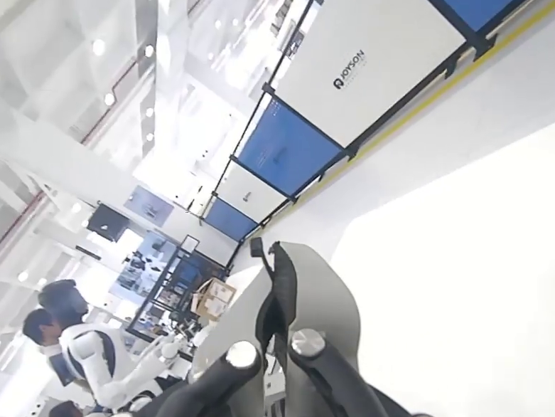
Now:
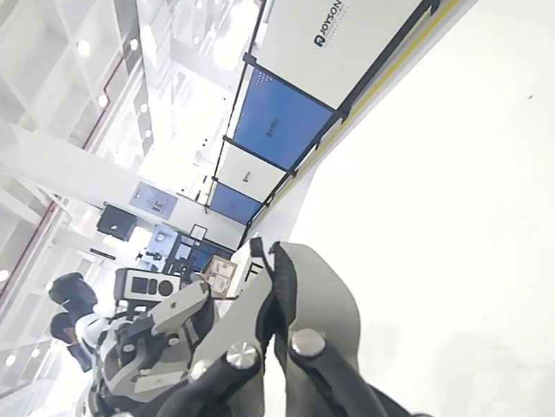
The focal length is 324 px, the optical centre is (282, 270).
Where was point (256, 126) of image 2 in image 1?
[264, 150]
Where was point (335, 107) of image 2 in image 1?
[343, 145]
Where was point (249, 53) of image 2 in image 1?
[269, 84]
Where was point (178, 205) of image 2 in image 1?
[173, 213]
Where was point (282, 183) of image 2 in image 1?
[281, 208]
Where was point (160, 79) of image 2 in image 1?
[170, 87]
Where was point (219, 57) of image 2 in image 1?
[230, 75]
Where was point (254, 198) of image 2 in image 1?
[250, 217]
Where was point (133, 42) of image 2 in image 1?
[148, 48]
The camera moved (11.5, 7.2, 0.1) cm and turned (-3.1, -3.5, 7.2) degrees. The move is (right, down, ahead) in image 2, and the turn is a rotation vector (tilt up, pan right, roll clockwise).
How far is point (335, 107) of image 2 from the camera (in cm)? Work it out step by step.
Same point in image 1: (343, 145)
Lens distortion: small
Corrected for the turn = (343, 145) rotated by (3.1, 3.5, -7.2) degrees = (347, 115)
Parallax in x = 347 - 335 = 12 px
Pixels from centre = 347 - 282 = 65 px
Depth = (focal length · move right - pixels from centre · move ahead) / parallax = (324 · 11.5 - 65 · 0.1) / 12 = (3726 - 6.5) / 12 = 3719.5 / 12 = 310.0 cm
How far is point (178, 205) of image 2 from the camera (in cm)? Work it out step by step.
Same point in image 1: (173, 213)
Lens distortion: small
Corrected for the turn = (173, 213) rotated by (3.1, 3.5, -7.2) degrees = (186, 209)
Parallax in x = 186 - 178 = 8 px, too small to triangulate
Depth by eye ≈ 487.3 cm
